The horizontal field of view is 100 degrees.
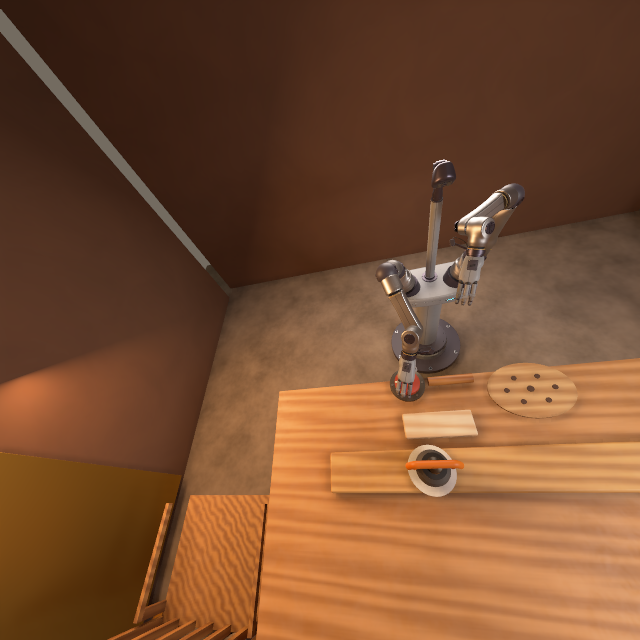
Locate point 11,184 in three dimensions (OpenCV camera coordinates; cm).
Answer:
(-160.2, -70.4, 137.9)

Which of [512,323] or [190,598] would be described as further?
[512,323]

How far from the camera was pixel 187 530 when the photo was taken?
4.867 feet

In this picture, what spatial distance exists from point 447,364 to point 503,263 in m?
1.224

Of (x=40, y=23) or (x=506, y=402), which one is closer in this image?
(x=506, y=402)

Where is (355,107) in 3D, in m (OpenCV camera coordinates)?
(0.243, -1.452, 1.815)

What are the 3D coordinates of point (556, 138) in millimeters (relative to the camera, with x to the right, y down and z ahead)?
(1747, -1341, 1962)

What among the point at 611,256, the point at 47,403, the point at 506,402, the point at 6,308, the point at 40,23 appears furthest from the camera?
the point at 611,256

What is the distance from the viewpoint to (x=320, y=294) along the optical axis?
290.1 centimetres

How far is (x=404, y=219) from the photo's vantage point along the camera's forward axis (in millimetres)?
2527

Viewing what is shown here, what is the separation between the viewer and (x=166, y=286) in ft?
7.556

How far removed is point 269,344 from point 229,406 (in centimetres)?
68.4

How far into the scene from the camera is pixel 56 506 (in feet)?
4.329

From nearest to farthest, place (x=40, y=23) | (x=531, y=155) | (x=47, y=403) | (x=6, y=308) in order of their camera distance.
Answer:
(x=6, y=308) < (x=47, y=403) < (x=40, y=23) < (x=531, y=155)

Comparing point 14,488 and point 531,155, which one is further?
point 531,155

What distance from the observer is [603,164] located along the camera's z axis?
2.110 metres

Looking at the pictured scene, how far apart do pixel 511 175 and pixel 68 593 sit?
3.895m

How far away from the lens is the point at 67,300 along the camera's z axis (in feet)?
5.090

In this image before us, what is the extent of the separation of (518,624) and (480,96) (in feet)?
8.705

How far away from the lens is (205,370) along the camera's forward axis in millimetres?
2637

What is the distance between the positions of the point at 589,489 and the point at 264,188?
8.599 feet

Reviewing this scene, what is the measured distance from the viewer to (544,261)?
2405mm

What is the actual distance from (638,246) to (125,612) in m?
4.543
